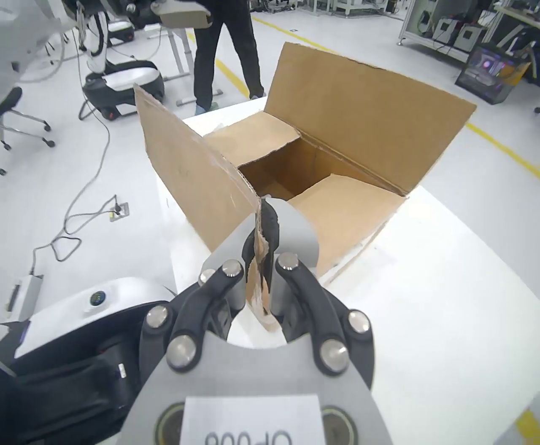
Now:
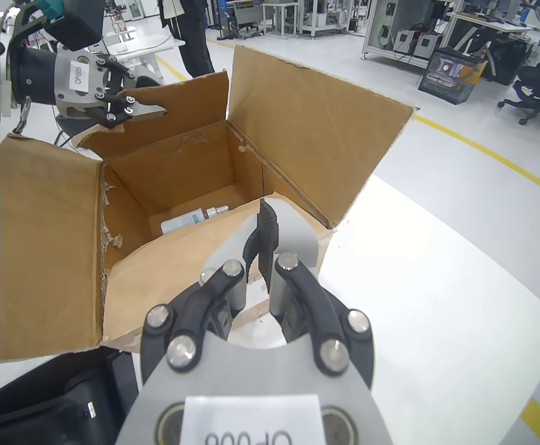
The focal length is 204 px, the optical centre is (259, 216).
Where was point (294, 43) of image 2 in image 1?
[326, 20]
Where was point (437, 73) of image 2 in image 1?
[476, 69]
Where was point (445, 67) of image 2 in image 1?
[486, 64]
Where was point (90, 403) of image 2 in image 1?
[121, 364]
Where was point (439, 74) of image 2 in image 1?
[479, 71]
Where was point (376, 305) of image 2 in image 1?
[406, 305]
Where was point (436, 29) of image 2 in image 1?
[480, 21]
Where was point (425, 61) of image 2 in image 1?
[465, 54]
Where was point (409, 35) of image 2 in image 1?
[451, 25]
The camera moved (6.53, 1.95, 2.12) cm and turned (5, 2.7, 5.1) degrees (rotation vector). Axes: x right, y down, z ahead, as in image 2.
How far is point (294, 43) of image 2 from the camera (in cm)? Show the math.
Same point in image 1: (326, 20)
Lens distortion: too large to triangulate
Depth ≈ 354.4 cm
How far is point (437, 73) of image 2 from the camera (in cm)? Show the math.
Same point in image 1: (476, 69)
Lens distortion: too large to triangulate
Depth ≈ 185.1 cm
